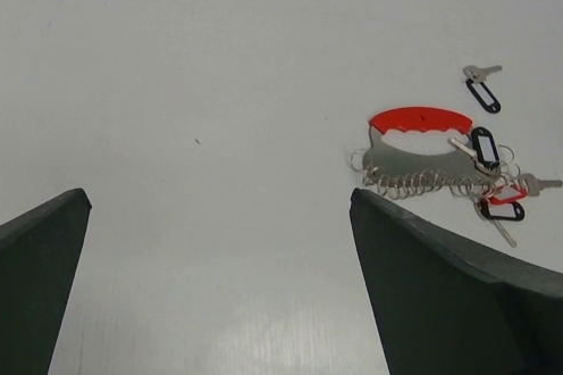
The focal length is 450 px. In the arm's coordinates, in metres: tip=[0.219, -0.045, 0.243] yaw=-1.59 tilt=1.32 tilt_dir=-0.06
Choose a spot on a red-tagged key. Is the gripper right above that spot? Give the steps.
Red-tagged key: pixel (513, 192)
Going straight down, the gripper lands at: (185, 289)
Gap right in the image ~ 0.329 m
Gap up in the image ~ 0.097 m
Image right, in the arm's axes = (cos(yaw), sin(yaw)) = (cos(-1.59), sin(-1.59)) = (-0.019, -1.000)
Image up, in the arm's axes = (-sin(yaw), cos(yaw)) = (1.000, -0.019)
Move = gap right * image right + gap up * image up = 0.329 * (-0.019, -1.000) + 0.097 * (1.000, -0.019) = (0.091, -0.331) m
New position = tip + move = (0.219, -0.045) + (0.091, -0.331) = (0.310, -0.376) m
Length of the move = sqrt(0.091**2 + (-0.331)**2) = 0.343 m
Lined up (within 0.02 m)? 0.343 >= 0.02, so no
